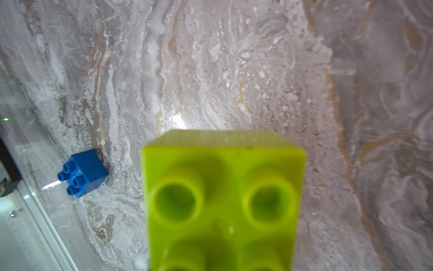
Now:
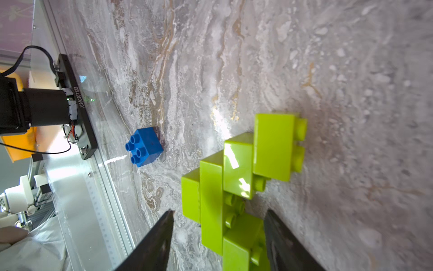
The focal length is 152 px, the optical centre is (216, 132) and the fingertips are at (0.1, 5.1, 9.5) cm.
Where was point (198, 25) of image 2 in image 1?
[133, 40]
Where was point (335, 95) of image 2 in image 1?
[262, 111]
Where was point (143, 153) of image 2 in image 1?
[81, 181]
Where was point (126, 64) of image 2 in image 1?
[50, 78]
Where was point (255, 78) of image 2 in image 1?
[195, 95]
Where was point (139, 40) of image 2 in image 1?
[64, 50]
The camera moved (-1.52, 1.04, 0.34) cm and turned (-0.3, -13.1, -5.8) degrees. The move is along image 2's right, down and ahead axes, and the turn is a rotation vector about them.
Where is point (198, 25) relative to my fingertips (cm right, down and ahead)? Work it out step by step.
Match in image 1: (133, 40)
Lens distortion: small
With the camera's turn undone = (133, 40) rotated by (0.3, 13.1, 5.8) degrees = (182, 41)
Parallax in x = 182 − 198 = -16 px
Pixels from centre = 182 − 216 = -34 px
Depth = (focal length × move right − pixels from centre × move ahead) / parallax = (152 × (-1.52) − (-34) × 0.34) / (-16) = (-231.04 − (-11.56)) / (-16) = -219.48 / (-16) = 13.7 cm
Right of the camera ≈ -1.6 cm
Down from the camera ≈ -9.0 cm
From the fingertips = (right, down, depth) − fingertips = (-1.6, -9.0, 13.7) − (0.1, 5.1, 9.5) = (-1.7, -14.1, 4.2) cm
Between the fingers? no
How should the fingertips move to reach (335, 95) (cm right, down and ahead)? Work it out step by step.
Match in image 1: (262, 111)
Lens distortion: small
With the camera's turn undone = (262, 111) rotated by (0.3, 13.1, 5.8) degrees = (306, 115)
Parallax in x = 306 − 335 = -29 px
Pixels from centre = 306 − 216 = 90 px
Depth = (focal length × move right − pixels from centre × move ahead) / parallax = (152 × (-1.52) − 90 × 0.34) / (-29) = (-231.04 − 30.6) / (-29) = -261.64 / (-29) = 9.0 cm
Right of the camera ≈ 7.1 cm
Down from the camera ≈ -2.0 cm
From the fingertips = (right, down, depth) − fingertips = (7.1, -2.0, 9.0) − (0.1, 5.1, 9.5) = (7.0, -7.1, -0.5) cm
Between the fingers? no
